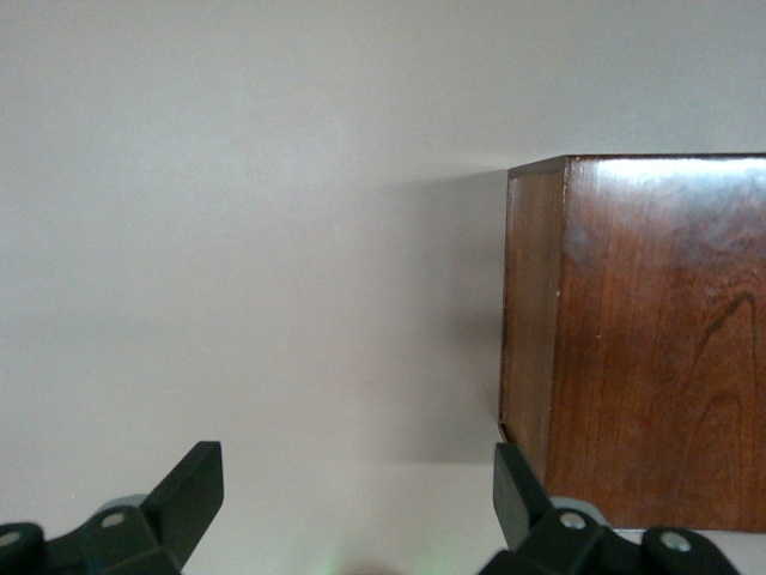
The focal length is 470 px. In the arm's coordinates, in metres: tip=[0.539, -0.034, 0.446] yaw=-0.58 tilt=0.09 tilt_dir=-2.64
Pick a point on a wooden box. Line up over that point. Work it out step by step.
Wooden box: at (634, 377)
Where the gripper would land: (392, 284)
Error right in the picture ≈ 0.217 m
Error up in the picture ≈ -0.054 m
Picture right, in the arm's axes = (cos(yaw), sin(yaw)) = (cos(-0.58), sin(-0.58)) = (0.836, -0.548)
Picture up, in the arm's axes = (-sin(yaw), cos(yaw)) = (0.548, 0.836)
Move = error right · picture right + error up · picture up = 0.217 · (0.836, -0.548) + (-0.054) · (0.548, 0.836) = (0.152, -0.164) m
Target = tip + move = (0.539, -0.034) + (0.152, -0.164) = (0.691, -0.198) m
Distance to move = √(0.152² + (-0.164)²) = 0.224 m
Lined up to begin with (within 0.02 m)? 0.224 ≥ 0.02, so no
